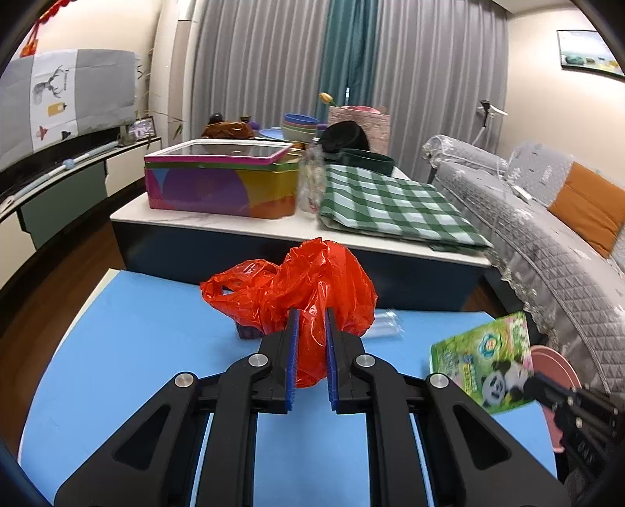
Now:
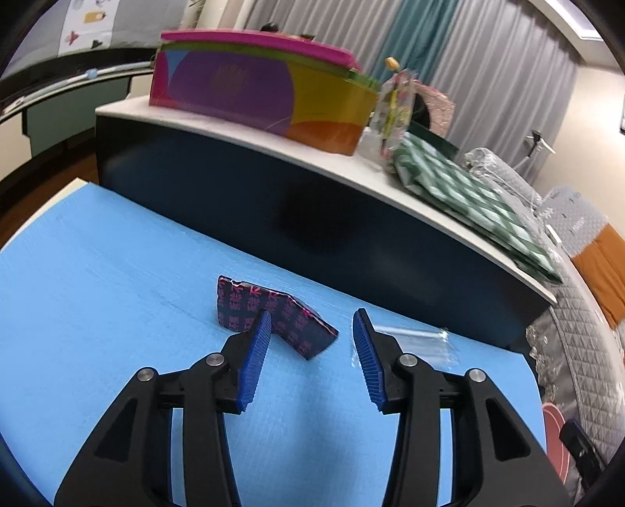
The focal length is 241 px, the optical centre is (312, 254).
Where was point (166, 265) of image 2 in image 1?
[198, 313]
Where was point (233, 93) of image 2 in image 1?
[208, 195]
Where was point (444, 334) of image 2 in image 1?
[392, 313]
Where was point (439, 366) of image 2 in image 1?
[392, 335]
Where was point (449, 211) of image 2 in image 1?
[363, 232]
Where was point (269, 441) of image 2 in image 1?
hidden
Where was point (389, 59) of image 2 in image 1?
[323, 94]
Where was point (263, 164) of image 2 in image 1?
[240, 240]
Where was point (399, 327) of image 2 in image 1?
hidden
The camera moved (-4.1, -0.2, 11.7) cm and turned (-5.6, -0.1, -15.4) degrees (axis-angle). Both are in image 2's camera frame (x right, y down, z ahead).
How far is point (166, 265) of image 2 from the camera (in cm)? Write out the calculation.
Same point in image 1: (198, 313)
Lens distortion: too large to triangulate
Depth by eye ~ 17.2 cm
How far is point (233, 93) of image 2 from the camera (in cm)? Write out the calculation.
Same point in image 1: (208, 195)
Lens distortion: too large to triangulate
Depth by eye ~ 16.5 cm
